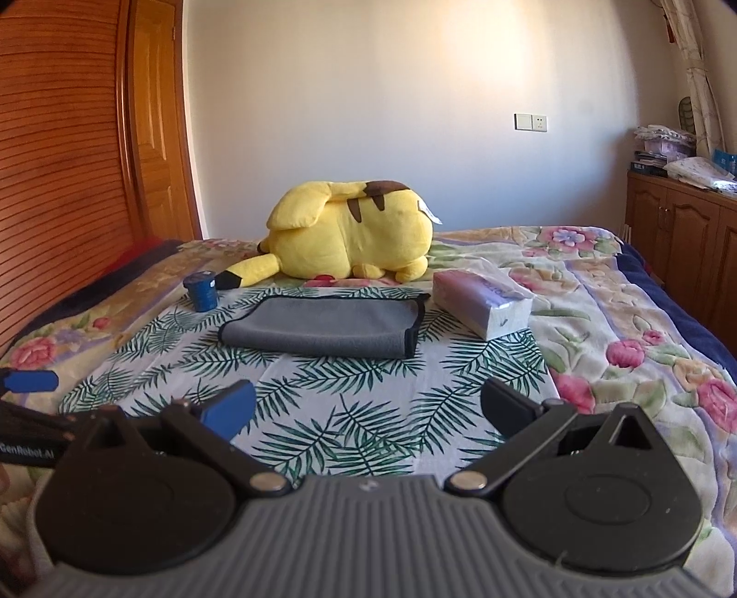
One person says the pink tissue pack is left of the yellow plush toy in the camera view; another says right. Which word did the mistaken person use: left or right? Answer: left
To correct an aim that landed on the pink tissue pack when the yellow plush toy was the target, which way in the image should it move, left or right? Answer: left
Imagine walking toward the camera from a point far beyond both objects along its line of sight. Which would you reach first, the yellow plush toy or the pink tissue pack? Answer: the yellow plush toy
